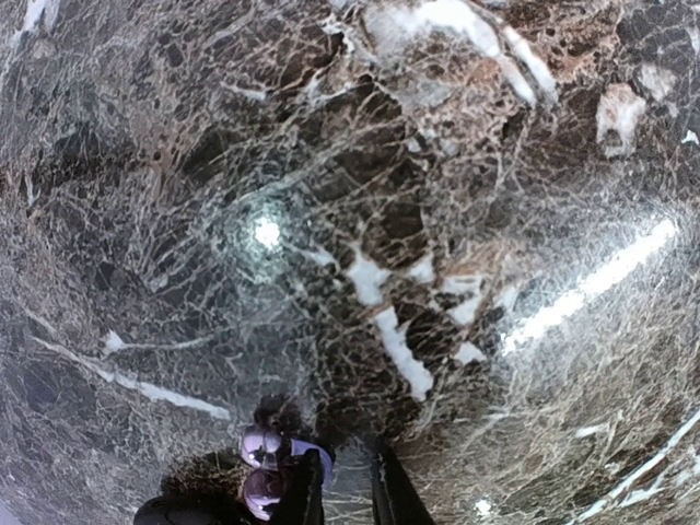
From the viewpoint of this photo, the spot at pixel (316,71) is 6.8 centimeters away.
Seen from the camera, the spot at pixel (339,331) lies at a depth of 8.4 centimeters.
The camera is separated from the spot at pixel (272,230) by 8.0 centimeters.
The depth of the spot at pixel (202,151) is 7.7 centimeters.
